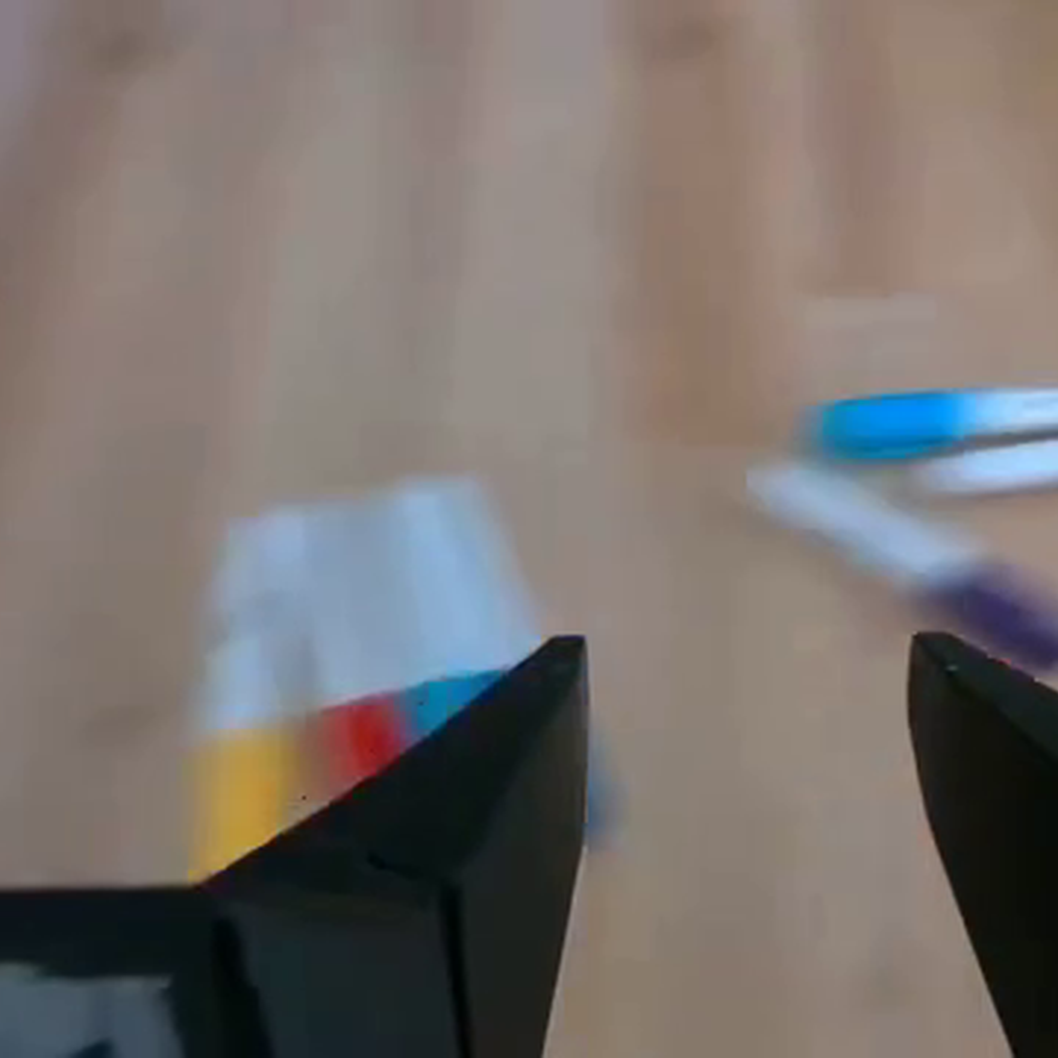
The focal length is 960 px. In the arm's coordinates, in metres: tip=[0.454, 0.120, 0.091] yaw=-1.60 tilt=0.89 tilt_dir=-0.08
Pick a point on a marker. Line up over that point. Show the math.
Marker: at (906, 548)
Where the gripper would land: (694, 856)
Error right in the picture ≈ 0.050 m
Error up in the picture ≈ 0.070 m
Picture right, in the arm's axes = (cos(yaw), sin(yaw)) = (cos(-1.60), sin(-1.60)) = (-0.029, -1.000)
Picture up, in the arm's axes = (-sin(yaw), cos(yaw)) = (1.000, -0.029)
Move = error right * picture right + error up * picture up = 0.050 * (-0.029, -1.000) + 0.070 * (1.000, -0.029) = (0.069, -0.052) m
Target = tip + move = (0.454, 0.120) + (0.069, -0.052) = (0.523, 0.068) m
Distance to move = sqrt(0.069^2 + (-0.052)^2) = 0.086 m
Lined up to begin with (within 0.02 m)? 0.086 >= 0.02, so no
